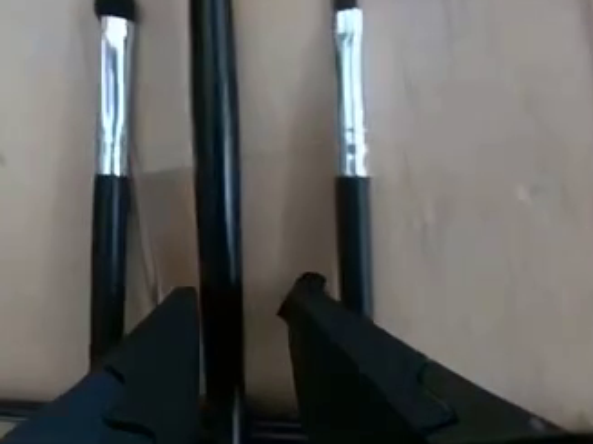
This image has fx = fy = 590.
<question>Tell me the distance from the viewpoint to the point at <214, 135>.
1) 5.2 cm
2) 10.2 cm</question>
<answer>2</answer>
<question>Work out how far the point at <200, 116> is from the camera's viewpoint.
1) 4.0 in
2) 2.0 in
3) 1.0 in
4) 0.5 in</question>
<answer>1</answer>
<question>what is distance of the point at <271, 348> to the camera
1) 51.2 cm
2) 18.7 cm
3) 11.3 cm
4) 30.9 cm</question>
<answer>3</answer>
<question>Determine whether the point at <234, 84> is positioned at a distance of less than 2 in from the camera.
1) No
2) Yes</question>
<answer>1</answer>
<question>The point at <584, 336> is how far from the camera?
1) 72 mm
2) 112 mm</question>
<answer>2</answer>
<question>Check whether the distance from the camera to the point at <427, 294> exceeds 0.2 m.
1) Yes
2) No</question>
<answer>2</answer>
